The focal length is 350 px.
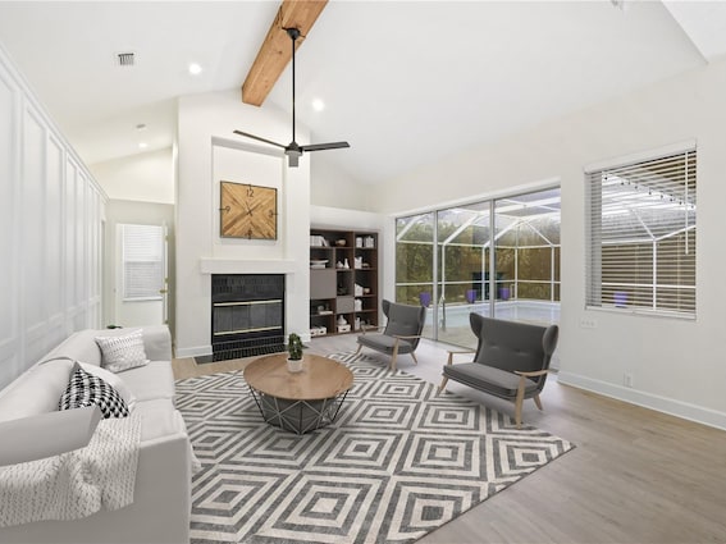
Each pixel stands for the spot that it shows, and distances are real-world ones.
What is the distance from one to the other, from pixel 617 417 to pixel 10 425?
13.3 feet

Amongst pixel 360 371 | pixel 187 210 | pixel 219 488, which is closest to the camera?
pixel 219 488

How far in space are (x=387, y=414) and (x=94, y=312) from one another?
4.44 meters

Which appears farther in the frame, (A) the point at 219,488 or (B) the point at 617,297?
(B) the point at 617,297

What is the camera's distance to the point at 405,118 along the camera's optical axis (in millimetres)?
5411

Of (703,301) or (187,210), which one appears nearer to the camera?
(703,301)

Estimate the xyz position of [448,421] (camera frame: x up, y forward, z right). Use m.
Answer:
(-1.32, 3.09, 0.76)

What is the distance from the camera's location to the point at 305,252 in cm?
640

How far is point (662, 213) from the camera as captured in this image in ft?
11.1

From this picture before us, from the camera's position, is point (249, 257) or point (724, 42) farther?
point (249, 257)

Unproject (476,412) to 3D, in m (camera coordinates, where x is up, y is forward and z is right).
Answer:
(-1.31, 3.26, 1.07)

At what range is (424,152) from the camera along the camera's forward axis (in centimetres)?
600

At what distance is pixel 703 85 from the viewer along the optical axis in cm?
299

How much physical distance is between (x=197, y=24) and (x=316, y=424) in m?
4.09

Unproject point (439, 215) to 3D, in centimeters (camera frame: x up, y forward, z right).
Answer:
(103, 643, 142)

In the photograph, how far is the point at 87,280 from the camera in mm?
4566

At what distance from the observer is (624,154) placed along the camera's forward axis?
355 centimetres

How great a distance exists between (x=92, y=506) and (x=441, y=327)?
5654mm

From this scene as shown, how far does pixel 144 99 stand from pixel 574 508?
20.6 feet

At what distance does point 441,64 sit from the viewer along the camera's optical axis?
4.17 metres

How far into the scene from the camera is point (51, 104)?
402cm

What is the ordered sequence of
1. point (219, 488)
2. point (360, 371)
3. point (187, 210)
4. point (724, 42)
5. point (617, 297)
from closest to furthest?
point (219, 488)
point (724, 42)
point (617, 297)
point (360, 371)
point (187, 210)

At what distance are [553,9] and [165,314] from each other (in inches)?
256
